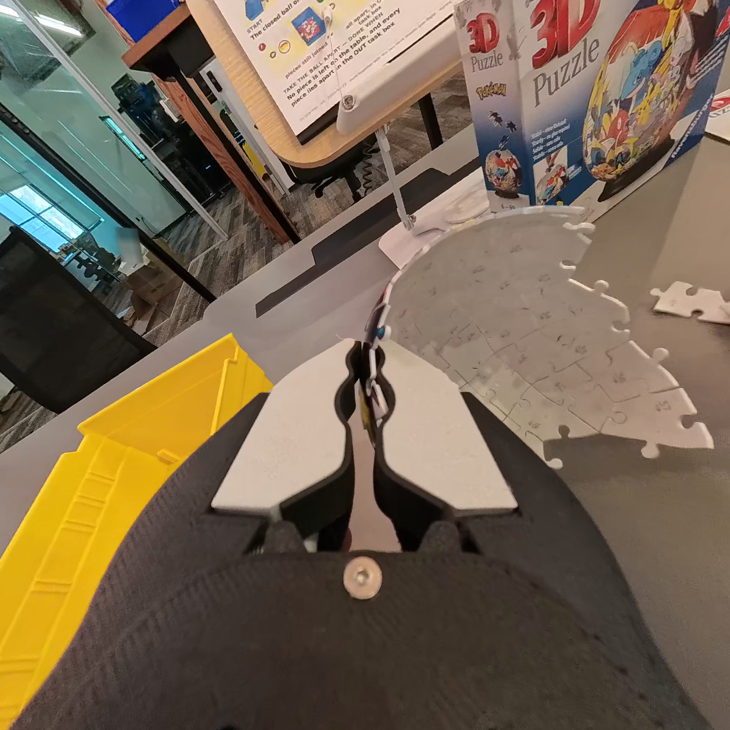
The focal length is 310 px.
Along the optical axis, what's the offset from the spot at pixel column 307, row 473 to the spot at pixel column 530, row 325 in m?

0.101

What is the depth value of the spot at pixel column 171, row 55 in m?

1.162

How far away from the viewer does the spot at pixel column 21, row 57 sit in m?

3.356

